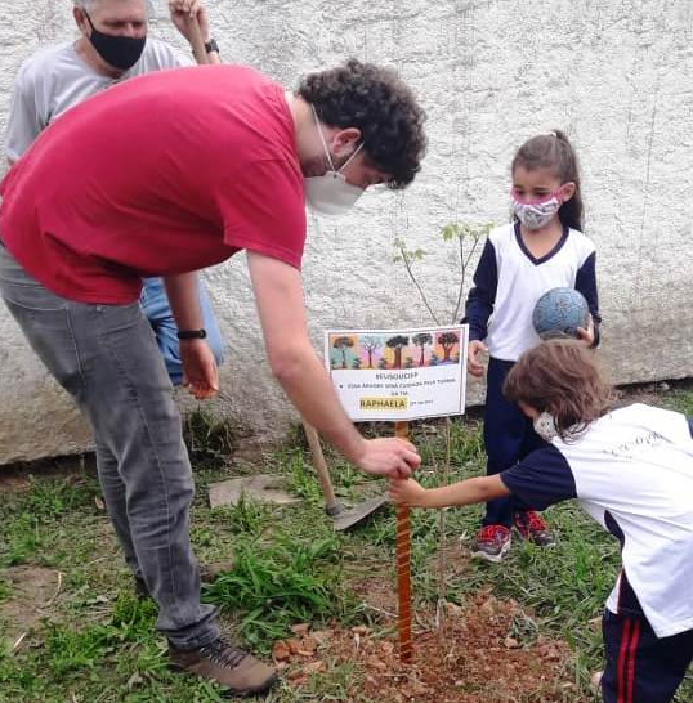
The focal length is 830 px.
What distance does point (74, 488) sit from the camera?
3.84 metres

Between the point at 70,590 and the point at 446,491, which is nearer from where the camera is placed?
the point at 446,491

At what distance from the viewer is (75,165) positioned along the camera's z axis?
2.11 metres

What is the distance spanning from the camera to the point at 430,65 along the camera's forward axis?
400cm

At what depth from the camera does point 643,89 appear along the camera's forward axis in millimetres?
4372

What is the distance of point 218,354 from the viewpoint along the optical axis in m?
3.50

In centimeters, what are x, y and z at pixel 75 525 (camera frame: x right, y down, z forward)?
(-117, 75, 362)

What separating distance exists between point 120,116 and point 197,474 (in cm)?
228

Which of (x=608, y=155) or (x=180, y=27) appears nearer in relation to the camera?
(x=180, y=27)

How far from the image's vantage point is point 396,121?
2.03m

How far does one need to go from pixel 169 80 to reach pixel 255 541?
1959mm

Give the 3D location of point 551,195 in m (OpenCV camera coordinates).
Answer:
(0.74, -0.56, 2.98)

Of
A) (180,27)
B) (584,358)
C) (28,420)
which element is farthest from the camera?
(28,420)

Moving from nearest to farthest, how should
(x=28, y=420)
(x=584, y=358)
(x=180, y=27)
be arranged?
(x=584, y=358)
(x=180, y=27)
(x=28, y=420)

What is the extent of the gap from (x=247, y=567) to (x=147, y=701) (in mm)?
600

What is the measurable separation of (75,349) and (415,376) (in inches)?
36.7

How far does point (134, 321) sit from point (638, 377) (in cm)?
344

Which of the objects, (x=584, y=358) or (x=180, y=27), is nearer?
(x=584, y=358)

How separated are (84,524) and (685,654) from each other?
8.14 feet

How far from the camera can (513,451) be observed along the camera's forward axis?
10.4 feet

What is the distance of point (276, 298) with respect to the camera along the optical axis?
1.93 meters

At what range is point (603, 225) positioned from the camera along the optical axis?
451 cm

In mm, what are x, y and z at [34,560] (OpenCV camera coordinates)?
(-1244, 834, 3345)
